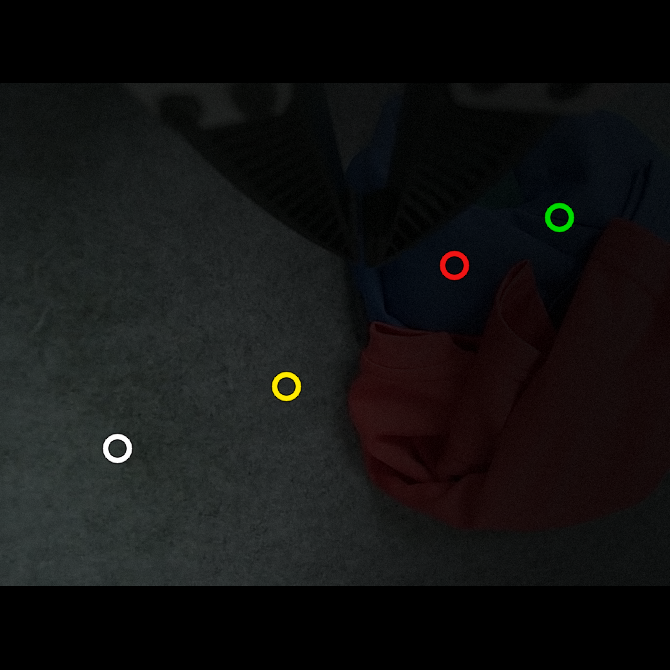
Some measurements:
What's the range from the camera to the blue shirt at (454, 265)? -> 22.1 cm.
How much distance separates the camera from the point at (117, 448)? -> 26.7 cm.
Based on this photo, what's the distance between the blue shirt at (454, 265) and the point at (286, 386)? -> 12.3 cm.
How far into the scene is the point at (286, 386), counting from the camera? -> 28.3 cm.
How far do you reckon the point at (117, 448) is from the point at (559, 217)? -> 25.6 cm.
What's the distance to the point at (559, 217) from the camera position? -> 20.8 cm.
